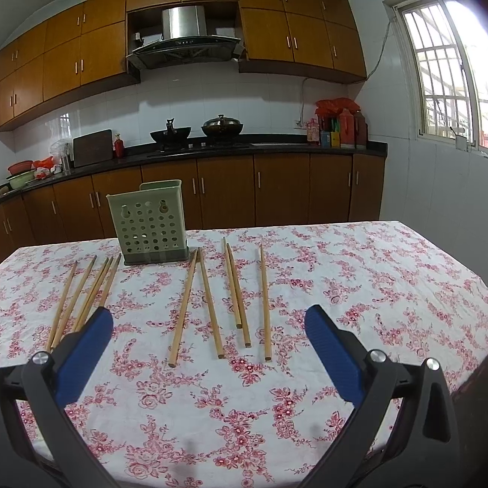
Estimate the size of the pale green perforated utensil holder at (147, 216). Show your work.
True size ≈ 15.5 cm
Edges: (143, 183), (152, 263)
Size in pixels = √((152 − 143)² + (263 − 183)²) = 81 px
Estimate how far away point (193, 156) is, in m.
1.414
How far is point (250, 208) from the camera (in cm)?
157.7
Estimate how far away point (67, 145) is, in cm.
176.7
